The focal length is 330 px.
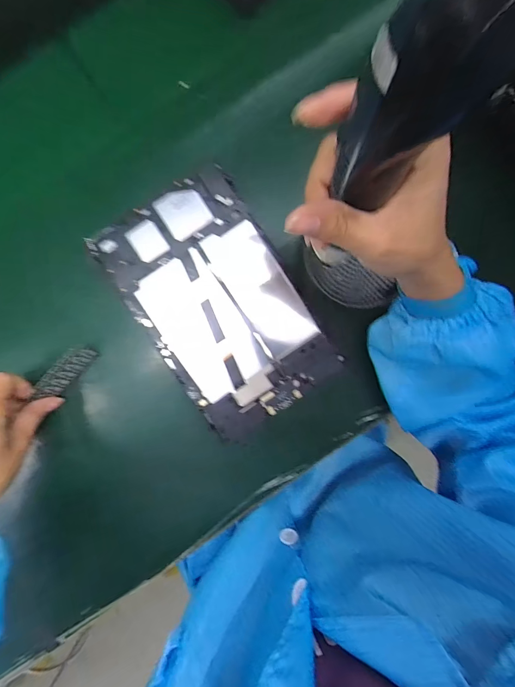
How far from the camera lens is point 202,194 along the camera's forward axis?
320 millimetres

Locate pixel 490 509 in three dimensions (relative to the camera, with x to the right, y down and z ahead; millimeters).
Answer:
(175, 125, 248)

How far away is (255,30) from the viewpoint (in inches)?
12.28

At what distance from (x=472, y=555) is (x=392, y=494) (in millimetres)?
88

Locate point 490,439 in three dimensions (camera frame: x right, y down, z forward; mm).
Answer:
(196, 80, 277)

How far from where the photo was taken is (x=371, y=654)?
19.7cm

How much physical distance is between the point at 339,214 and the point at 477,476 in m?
0.245

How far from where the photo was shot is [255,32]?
312 millimetres

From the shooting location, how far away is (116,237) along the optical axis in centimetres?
31.7

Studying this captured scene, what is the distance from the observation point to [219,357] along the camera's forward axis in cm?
33.3

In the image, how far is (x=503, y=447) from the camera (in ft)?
0.884

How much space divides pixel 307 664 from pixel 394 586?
0.076m

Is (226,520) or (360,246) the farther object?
(226,520)

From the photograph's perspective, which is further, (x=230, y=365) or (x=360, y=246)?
(x=230, y=365)

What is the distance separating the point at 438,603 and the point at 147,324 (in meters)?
0.312

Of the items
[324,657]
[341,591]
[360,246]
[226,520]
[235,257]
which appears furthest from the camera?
[226,520]

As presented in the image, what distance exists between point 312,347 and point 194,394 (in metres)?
0.127

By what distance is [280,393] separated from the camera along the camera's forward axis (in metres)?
0.331

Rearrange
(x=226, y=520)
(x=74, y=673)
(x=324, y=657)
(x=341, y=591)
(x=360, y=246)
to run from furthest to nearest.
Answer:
(x=74, y=673), (x=226, y=520), (x=341, y=591), (x=324, y=657), (x=360, y=246)

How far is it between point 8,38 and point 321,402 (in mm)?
517

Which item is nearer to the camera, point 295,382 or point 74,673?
point 295,382

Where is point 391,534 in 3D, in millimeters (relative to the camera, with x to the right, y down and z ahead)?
(112, 160, 277)

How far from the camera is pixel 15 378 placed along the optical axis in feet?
0.992
